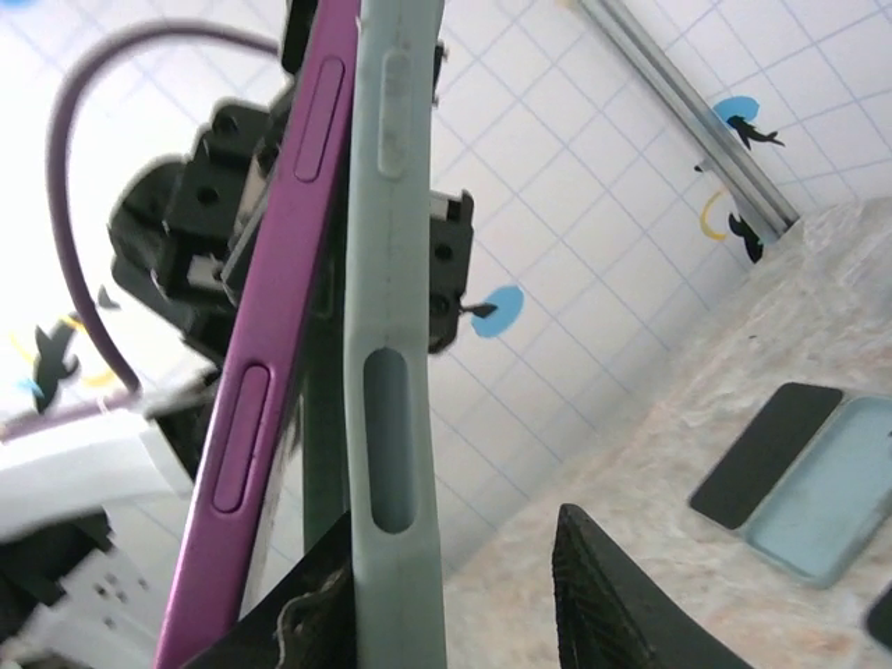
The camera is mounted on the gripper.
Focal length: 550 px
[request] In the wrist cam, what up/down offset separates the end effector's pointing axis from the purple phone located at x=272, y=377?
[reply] Up by 3.2cm.
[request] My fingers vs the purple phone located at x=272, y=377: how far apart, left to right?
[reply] Left by 2.8cm.
